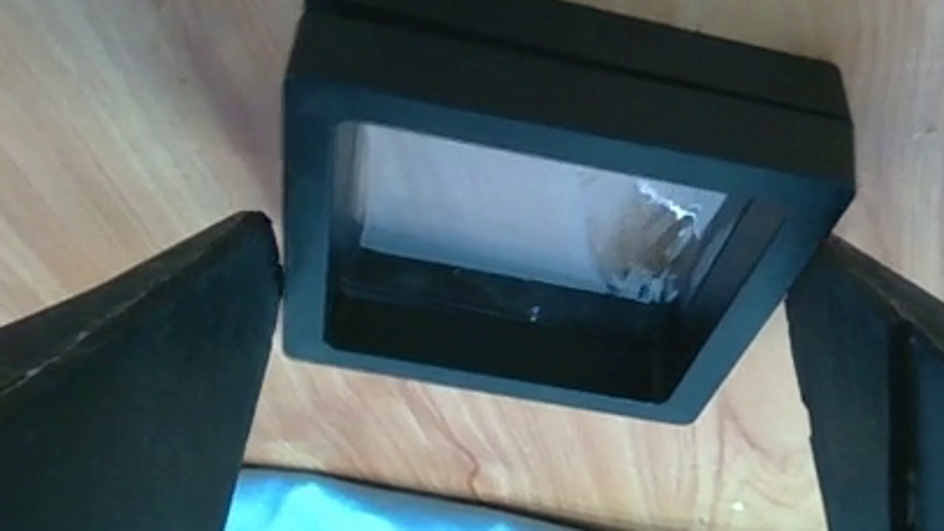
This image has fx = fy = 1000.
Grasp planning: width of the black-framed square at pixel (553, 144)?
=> Looks like 6.7 centimeters.
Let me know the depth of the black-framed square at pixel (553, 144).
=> Roughly 11.6 centimeters.
